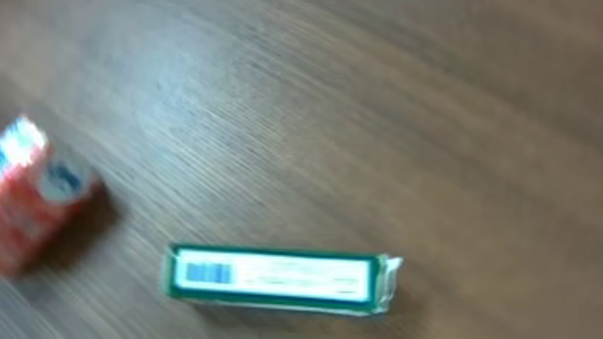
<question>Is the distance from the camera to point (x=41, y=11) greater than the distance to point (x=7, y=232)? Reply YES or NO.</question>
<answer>YES.</answer>
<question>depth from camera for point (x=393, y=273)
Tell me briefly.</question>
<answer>Somewhere near 24.5 cm.</answer>
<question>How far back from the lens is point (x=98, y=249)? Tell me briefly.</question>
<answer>Somewhere near 27.0 cm.</answer>
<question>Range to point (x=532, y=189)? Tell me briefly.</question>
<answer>Around 25.2 cm.</answer>
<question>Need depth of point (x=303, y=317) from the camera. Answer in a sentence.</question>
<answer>I'd estimate 24.3 cm.</answer>
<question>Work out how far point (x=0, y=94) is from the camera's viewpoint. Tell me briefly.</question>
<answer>Depth: 31.9 cm.</answer>
